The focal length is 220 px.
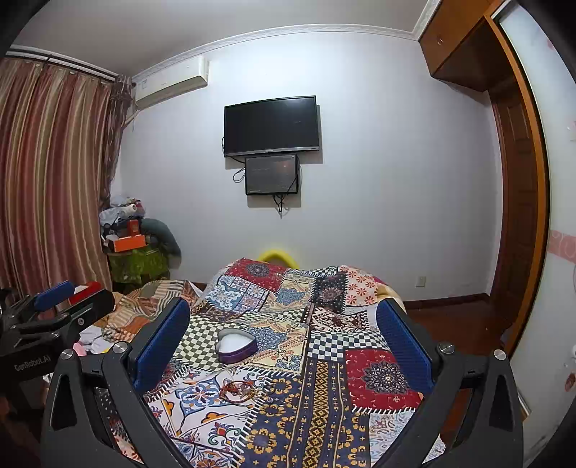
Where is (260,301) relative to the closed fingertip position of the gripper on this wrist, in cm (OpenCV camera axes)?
(-7.9, 20.6, 69.8)

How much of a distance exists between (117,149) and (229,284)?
2116 millimetres

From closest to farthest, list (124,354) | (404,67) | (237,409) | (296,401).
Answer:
1. (124,354)
2. (237,409)
3. (296,401)
4. (404,67)

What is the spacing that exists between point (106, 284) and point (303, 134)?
2.074m

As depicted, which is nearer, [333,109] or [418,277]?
[333,109]

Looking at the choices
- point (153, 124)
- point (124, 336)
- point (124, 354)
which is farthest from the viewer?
point (153, 124)

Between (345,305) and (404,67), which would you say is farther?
(404,67)

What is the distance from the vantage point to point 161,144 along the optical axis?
68.96 inches

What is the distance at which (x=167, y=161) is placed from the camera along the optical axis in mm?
1769

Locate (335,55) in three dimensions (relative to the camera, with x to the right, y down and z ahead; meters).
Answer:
(0.451, -1.509, 1.338)

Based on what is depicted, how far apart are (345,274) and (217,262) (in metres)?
1.232

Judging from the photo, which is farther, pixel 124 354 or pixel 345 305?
pixel 345 305

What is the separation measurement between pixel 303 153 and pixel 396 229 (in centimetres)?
91.1

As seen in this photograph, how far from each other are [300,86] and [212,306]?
164.9 cm

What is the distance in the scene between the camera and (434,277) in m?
1.544

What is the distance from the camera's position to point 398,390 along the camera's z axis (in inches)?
12.24

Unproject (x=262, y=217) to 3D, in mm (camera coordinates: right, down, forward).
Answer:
(-143, -161, 1711)

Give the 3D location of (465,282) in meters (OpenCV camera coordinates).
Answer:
(1.689, 0.402, 1.486)

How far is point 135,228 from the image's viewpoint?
1.494 metres

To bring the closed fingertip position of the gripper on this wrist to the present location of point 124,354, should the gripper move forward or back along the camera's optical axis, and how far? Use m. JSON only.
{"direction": "back", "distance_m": 0.070}

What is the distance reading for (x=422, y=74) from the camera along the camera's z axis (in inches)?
47.97

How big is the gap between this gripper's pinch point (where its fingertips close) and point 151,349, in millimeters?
80

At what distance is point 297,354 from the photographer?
437mm

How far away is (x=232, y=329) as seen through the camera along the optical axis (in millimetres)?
520

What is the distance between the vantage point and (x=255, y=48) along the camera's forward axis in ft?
4.690

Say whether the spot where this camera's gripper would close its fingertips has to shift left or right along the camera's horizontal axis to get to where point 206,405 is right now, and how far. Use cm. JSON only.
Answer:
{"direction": "left", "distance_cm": 11.9}

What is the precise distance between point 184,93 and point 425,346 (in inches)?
91.12
